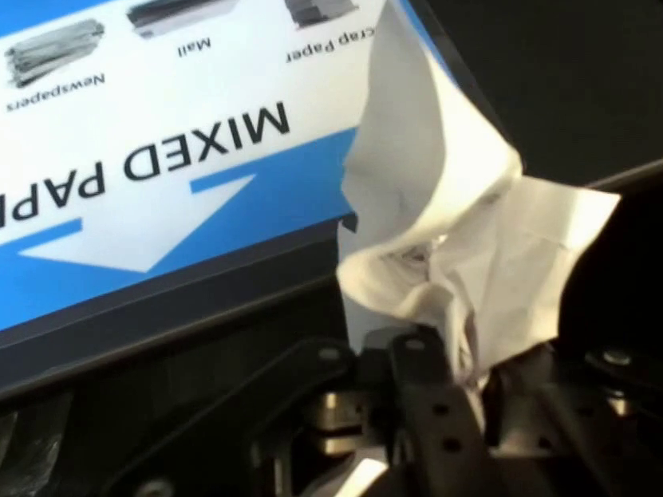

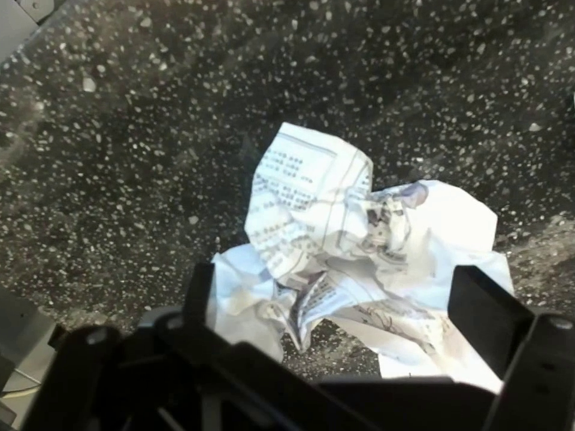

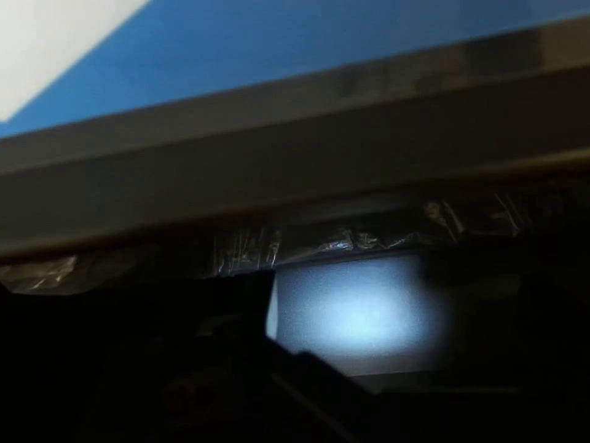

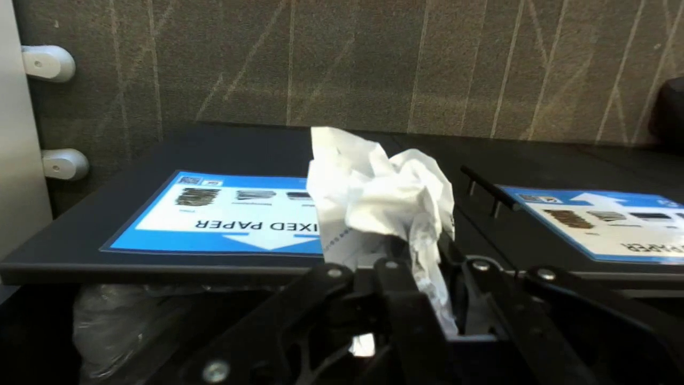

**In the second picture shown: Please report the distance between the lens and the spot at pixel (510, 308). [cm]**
13.3 cm

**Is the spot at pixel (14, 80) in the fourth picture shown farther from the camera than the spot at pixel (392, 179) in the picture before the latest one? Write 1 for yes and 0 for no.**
1

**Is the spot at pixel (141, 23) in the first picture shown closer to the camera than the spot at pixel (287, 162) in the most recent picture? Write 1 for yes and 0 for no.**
1

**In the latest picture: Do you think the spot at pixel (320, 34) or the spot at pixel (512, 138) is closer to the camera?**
The spot at pixel (320, 34)

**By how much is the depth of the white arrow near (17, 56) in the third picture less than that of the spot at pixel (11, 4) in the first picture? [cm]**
21.5 cm

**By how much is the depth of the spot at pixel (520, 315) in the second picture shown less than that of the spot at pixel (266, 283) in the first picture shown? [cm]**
7.8 cm

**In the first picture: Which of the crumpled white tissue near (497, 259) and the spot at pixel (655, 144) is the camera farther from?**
The spot at pixel (655, 144)

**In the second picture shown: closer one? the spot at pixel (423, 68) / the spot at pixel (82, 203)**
The spot at pixel (423, 68)

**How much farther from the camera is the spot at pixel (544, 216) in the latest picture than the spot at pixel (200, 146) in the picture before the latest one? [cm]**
43.0 cm

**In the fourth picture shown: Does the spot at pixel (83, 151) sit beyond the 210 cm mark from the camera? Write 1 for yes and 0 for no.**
0

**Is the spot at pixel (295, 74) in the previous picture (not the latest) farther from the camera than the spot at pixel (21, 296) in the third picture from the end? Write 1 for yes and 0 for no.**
0

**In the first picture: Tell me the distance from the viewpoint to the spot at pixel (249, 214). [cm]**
22.4 cm

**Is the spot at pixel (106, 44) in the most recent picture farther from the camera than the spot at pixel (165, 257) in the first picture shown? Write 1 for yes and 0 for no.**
1

